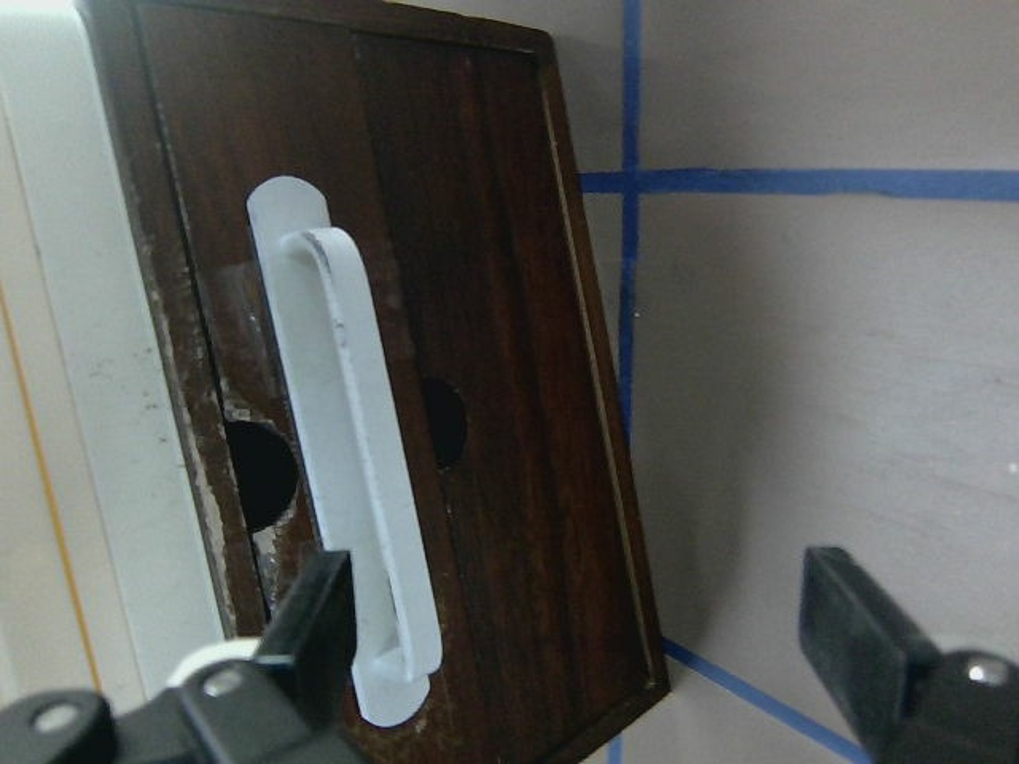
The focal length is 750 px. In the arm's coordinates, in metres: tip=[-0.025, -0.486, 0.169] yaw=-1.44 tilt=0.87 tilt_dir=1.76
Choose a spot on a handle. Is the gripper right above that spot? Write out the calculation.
Handle: at (312, 269)
Spot straight below the gripper: (942, 402)
Gap right in the picture ≈ -0.139 m
Gap up in the picture ≈ 0.052 m
Picture right, in the arm's axes = (cos(yaw), sin(yaw)) = (cos(-1.44), sin(-1.44)) = (0.130, -0.991)
Picture up, in the arm's axes = (-sin(yaw), cos(yaw)) = (0.991, 0.130)
Move = gap right × picture right + gap up × picture up = -0.139 × (0.130, -0.991) + 0.052 × (0.991, 0.130) = (0.033, 0.145) m
New position = tip + move = (-0.025, -0.486) + (0.033, 0.145) = (0.008, -0.341) m
Distance to move = √(0.033² + 0.145²) = 0.149 m
Lined up (within 0.02 m)? 0.149 ≥ 0.02, so no
